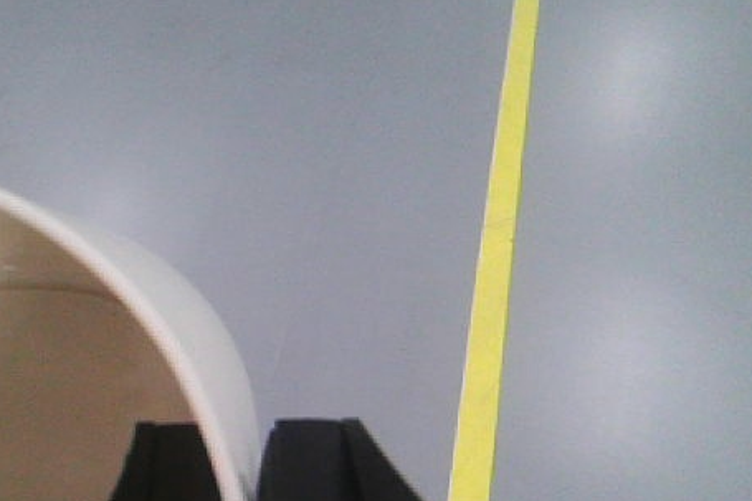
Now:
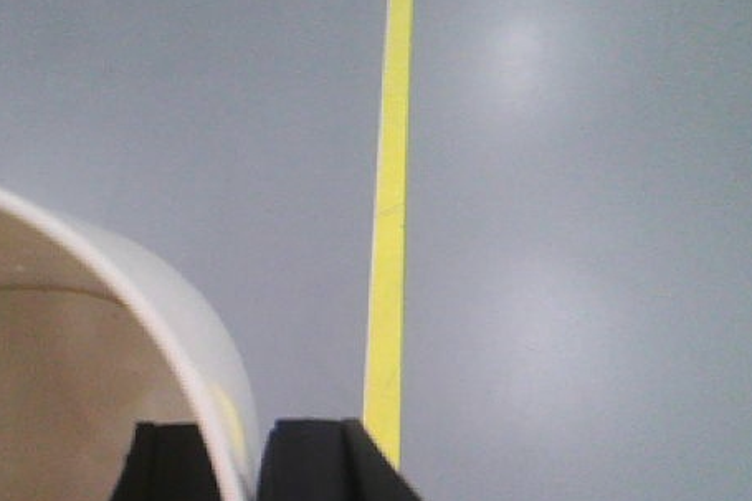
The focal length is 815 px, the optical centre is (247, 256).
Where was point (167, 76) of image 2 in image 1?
[278, 73]
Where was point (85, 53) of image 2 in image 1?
[198, 44]
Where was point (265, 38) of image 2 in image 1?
[378, 42]
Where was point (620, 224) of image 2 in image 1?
[738, 260]
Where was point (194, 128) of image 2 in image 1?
[302, 126]
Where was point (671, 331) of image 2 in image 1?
out of view
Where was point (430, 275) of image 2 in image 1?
[535, 294]
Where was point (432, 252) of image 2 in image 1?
[538, 271]
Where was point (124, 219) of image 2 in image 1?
[230, 210]
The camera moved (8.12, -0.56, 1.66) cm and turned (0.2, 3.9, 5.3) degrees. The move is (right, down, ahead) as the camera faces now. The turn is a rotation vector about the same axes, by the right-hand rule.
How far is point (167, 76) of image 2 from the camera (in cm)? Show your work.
Match in image 1: (278, 73)
Lens distortion: small
Without the rotation = (278, 73) rotated by (-0.2, -3.9, -5.3) degrees = (206, 76)
Disparity in x = 206 - 167 = 39 px
Pixels from centre = 206 - 247 = -41 px
Depth = (focal length * move right - pixels from centre * move ahead) / disparity = (815 * 8.12 - (-41) * 1.66) / 39 = (6617.8 - (-68.06)) / 39 = 6685.86 / 39 = 171.4 cm
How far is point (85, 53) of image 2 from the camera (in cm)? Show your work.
Match in image 1: (198, 44)
Lens distortion: small
Without the rotation = (198, 44) rotated by (-0.2, -3.9, -5.3) degrees = (123, 54)
Disparity in x = 123 - 85 = 38 px
Pixels from centre = 123 - 247 = -124 px
Depth = (focal length * move right - pixels from centre * move ahead) / disparity = (815 * 8.12 - (-124) * 1.66) / 38 = (6617.8 - (-205.84)) / 38 = 6823.64 / 38 = 179.6 cm
